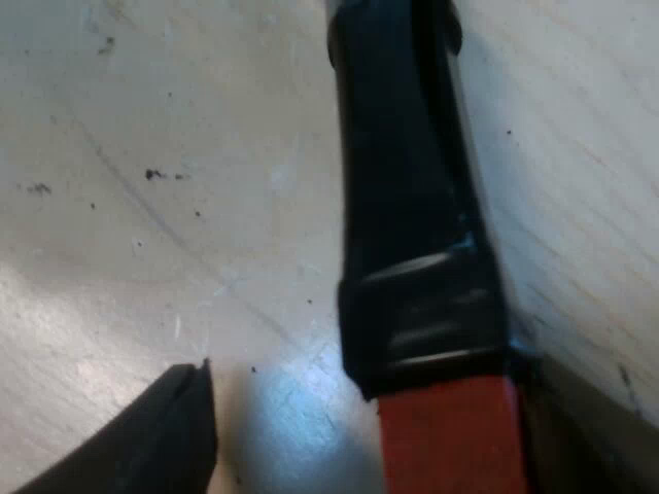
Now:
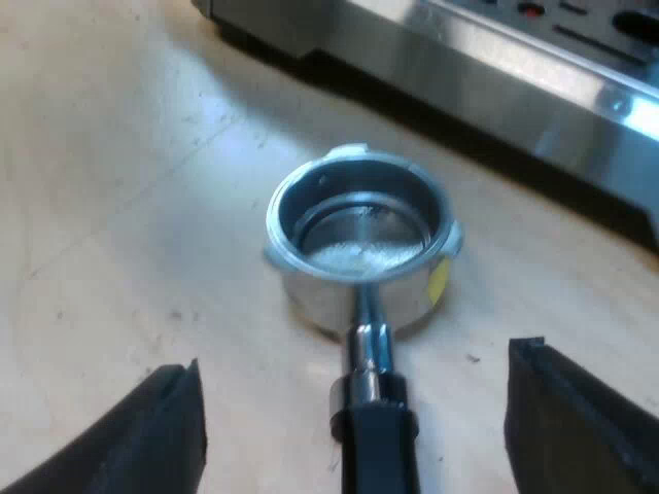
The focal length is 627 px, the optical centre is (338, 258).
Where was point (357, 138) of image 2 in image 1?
out of view
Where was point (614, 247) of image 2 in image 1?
out of view
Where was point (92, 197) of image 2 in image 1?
out of view
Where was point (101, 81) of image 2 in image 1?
out of view
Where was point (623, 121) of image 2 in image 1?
out of view
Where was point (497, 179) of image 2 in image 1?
out of view
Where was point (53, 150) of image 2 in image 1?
out of view
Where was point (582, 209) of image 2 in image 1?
out of view
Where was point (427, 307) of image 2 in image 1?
out of view
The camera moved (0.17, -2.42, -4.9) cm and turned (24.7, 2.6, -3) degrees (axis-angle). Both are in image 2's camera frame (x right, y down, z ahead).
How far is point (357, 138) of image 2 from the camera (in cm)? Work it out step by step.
In image 1: out of view, so can't triangulate
Estimated depth ≈ 28.5 cm
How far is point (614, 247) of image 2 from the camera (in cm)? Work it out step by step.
In image 1: out of view, so can't triangulate
Estimated depth ≈ 24.7 cm
